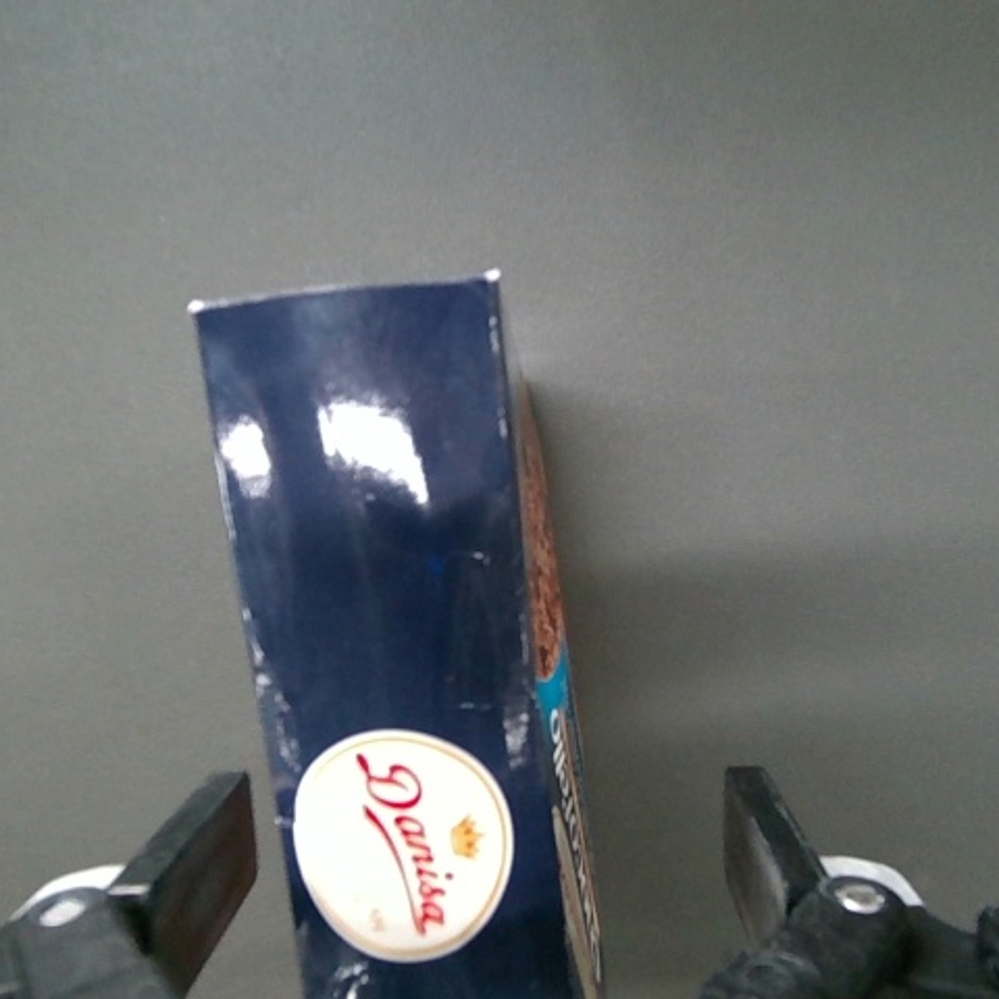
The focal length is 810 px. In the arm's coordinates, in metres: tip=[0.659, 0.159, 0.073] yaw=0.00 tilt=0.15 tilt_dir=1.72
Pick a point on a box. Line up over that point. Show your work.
Box: pixel (379, 467)
Spot straight below the gripper: (481, 769)
Offset right in the image ≈ -0.008 m
Offset up in the image ≈ 0.059 m
Image right, in the arm's axes = (cos(yaw), sin(yaw)) = (cos(0.00), sin(0.00)) = (1.000, 0.000)
Image up, in the arm's axes = (-sin(yaw), cos(yaw)) = (0.000, 1.000)
Move = offset right × image right + offset up × image up = -0.008 × (1.000, 0.000) + 0.059 × (0.000, 1.000) = (-0.008, 0.059) m
Goal = tip + move = (0.659, 0.159) + (-0.008, 0.059) = (0.651, 0.218) m
Distance to move = √((-0.008)² + 0.059²) = 0.060 m
Lined up before moving (within 0.02 m)? 0.060 ≥ 0.02, so no
